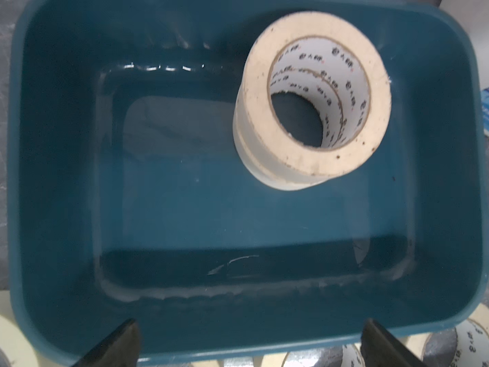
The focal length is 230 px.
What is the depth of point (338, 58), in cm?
17.9
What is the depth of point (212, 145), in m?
0.229
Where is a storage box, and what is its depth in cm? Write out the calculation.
Pixel: (57, 178)
Endpoints: (7, 183), (485, 176)
Apparent span = √((485 − 7)² + (183 − 176)²) = 478 px
Actual span ≈ 35.2 cm
Depth = focal length × actual span ÷ apparent span = 230 × 35.2 ÷ 478 = 16.9 cm
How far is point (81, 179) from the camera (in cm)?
20.0
